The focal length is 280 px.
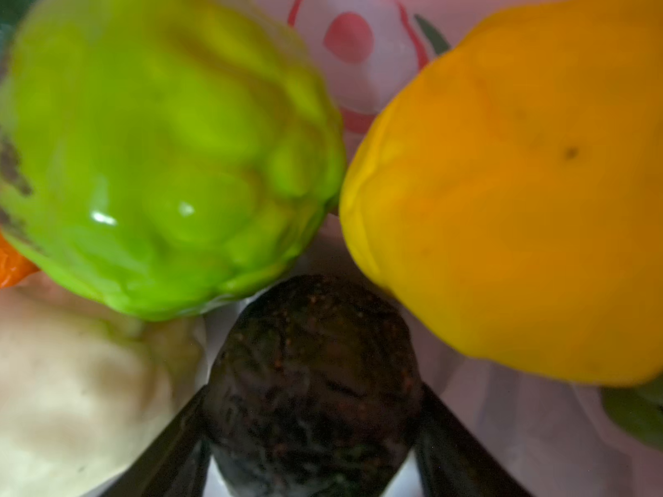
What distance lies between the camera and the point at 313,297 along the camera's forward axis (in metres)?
0.08

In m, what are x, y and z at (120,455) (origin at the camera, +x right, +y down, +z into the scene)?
(-0.059, 0.054, 0.074)

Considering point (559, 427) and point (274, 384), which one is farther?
point (559, 427)

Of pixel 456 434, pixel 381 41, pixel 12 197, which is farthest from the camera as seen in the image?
pixel 381 41

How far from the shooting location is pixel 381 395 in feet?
0.23

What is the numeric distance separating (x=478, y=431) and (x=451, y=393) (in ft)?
0.05

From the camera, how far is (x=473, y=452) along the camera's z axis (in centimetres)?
6.8

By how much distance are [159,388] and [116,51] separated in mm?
82

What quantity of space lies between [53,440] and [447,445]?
100 mm

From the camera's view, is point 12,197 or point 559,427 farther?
point 559,427

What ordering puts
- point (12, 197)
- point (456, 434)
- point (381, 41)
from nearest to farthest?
point (12, 197)
point (456, 434)
point (381, 41)

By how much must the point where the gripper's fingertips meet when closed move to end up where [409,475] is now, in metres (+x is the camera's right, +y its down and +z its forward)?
(0.038, 0.033, 0.016)

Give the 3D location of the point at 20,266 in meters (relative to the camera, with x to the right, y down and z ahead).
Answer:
(-0.104, 0.006, 0.085)

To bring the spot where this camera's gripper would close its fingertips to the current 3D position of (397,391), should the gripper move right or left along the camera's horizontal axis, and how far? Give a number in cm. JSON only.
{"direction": "right", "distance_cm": 2.5}

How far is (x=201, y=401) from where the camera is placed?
8.0 centimetres

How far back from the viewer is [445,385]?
107 mm

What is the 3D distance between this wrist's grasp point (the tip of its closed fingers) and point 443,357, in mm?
51

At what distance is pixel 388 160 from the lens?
57mm

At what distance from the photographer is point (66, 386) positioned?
6.9 cm

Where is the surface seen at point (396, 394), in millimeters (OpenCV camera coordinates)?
(16, 34, 73)

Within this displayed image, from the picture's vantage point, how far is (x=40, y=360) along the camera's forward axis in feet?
0.23

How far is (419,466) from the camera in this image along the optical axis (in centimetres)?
9.0

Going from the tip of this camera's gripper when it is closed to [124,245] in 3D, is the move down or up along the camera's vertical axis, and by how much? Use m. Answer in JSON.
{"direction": "up", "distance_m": 0.049}

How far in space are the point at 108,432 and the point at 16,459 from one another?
0.02 metres

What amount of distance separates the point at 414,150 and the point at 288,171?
0.03 m

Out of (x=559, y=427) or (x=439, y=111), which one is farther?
(x=559, y=427)

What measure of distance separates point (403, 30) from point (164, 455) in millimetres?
139
